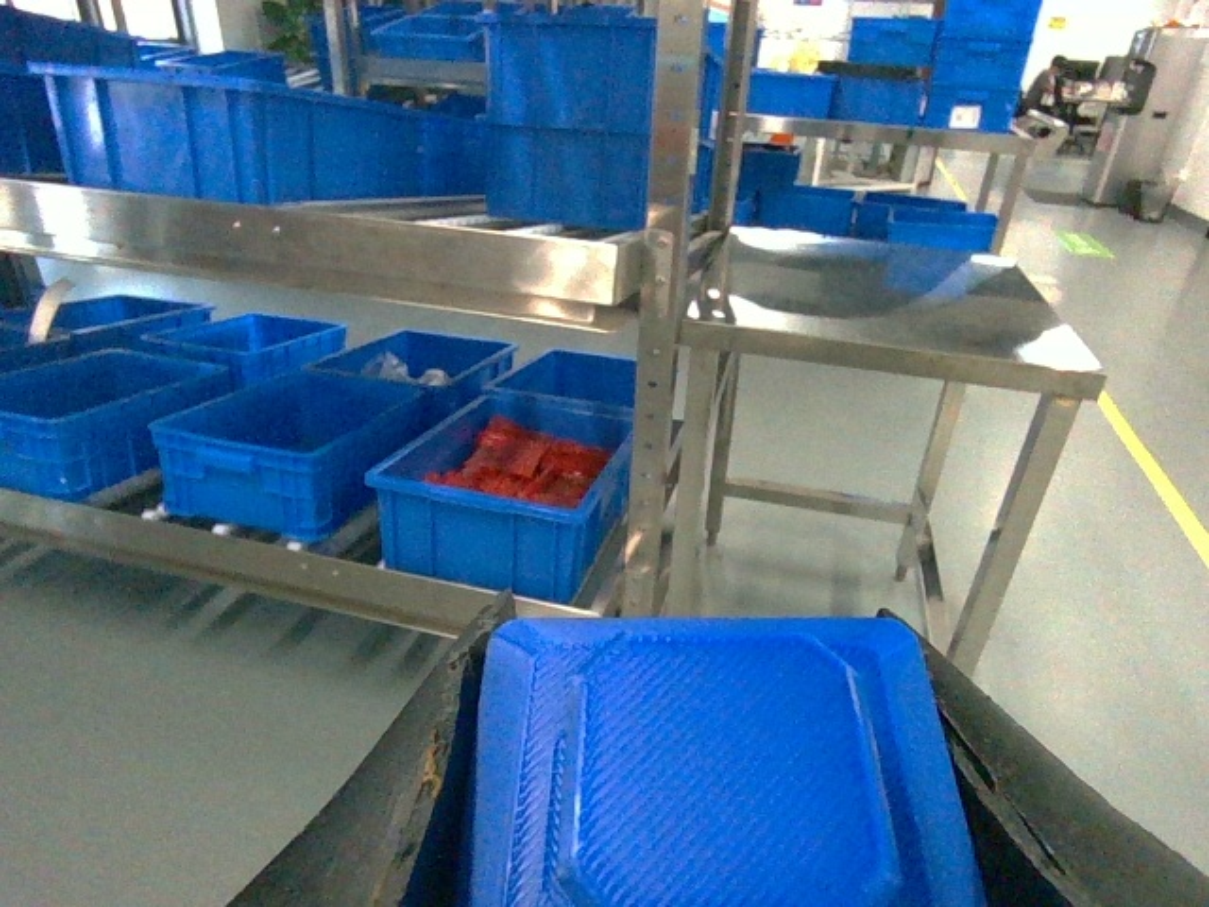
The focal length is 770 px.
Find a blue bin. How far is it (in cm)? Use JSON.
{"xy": [656, 754], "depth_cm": 6.8}
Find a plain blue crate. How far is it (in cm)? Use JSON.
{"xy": [450, 533], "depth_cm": 118.2}
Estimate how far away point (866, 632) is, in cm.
7.8
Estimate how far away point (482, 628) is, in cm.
9.6
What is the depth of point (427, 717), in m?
0.074
